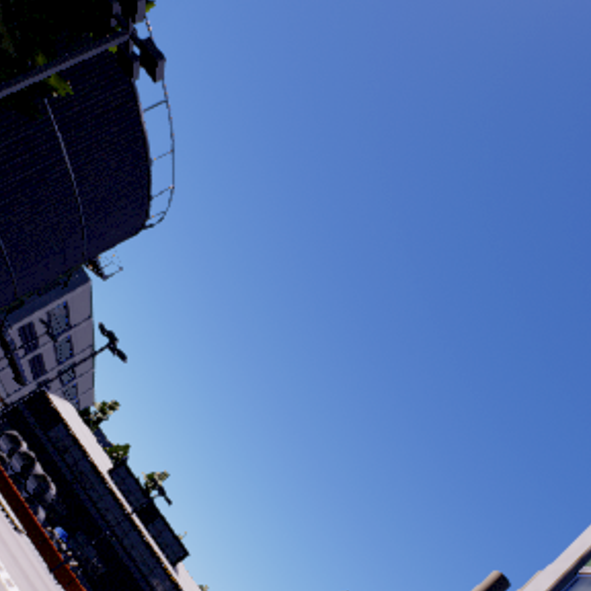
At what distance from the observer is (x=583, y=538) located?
18603 millimetres

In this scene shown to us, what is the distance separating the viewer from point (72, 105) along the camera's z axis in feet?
68.8

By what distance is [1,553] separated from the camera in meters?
25.5

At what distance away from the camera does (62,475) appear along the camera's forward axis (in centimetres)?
5448

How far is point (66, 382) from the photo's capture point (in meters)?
71.8

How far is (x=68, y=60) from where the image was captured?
14796 millimetres

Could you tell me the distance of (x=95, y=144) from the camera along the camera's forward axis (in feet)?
72.6

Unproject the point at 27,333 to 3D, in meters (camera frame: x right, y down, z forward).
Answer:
(-22.77, 3.26, 52.86)

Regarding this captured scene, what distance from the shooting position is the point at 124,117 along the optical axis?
22.4 metres

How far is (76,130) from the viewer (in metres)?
21.4

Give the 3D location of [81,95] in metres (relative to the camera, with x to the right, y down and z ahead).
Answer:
(-6.93, -6.23, 21.04)

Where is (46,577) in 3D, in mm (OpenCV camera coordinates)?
(-16328, 18367, 39076)
